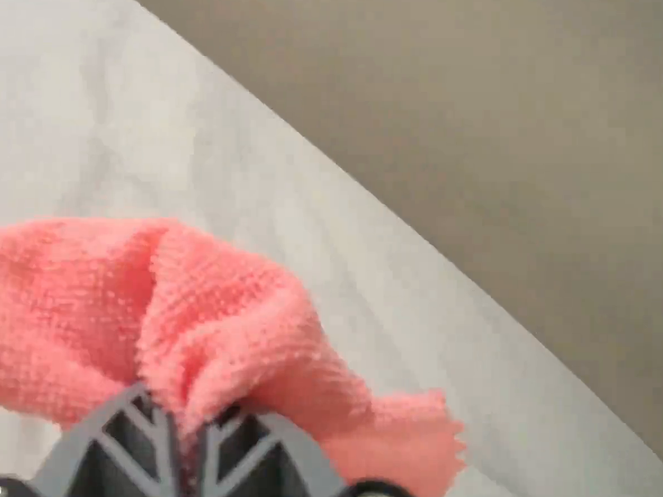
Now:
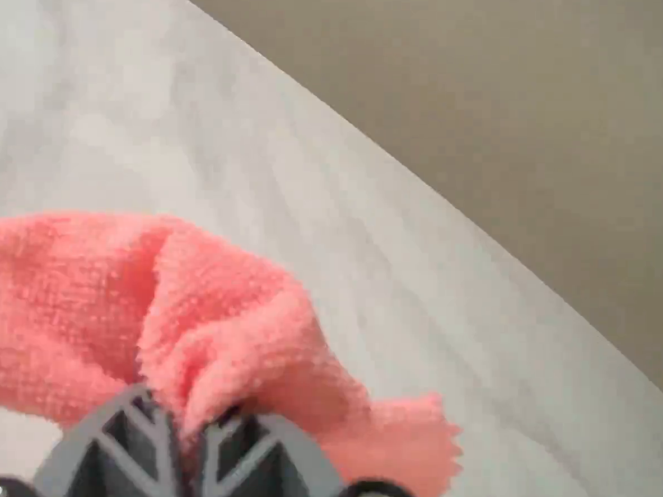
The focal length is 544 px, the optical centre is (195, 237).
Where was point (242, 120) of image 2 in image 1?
[254, 183]
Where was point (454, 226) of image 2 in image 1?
[447, 281]
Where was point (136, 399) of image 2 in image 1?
on the gripper
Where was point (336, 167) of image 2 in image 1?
[338, 226]
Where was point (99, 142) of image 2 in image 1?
[129, 212]
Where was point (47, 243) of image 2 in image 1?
moved
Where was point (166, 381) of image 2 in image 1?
moved
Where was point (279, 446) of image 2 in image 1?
on the gripper
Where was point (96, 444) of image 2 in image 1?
on the gripper
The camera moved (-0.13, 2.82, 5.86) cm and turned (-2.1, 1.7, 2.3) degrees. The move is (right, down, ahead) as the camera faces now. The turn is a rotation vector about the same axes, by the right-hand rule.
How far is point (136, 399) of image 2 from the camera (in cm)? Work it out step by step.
Match in image 1: it moves with the camera, so can't triangulate
Depth: about 10.5 cm
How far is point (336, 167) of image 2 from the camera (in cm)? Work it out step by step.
Match in image 1: (338, 226)
Lens distortion: small
Without the rotation = (338, 226) rotated by (2.1, -1.7, -2.3) degrees = (320, 201)
Shift in y = 201 - 167 = 34 px
Pixels from centre = 201 - 237 = -36 px
Depth = (focal length * move down - pixels from centre * move ahead) / shift = (544 * 2.82 - (-36) * 5.86) / 34 = (1534.08 - (-210.96)) / 34 = 1745.04 / 34 = 51.3 cm
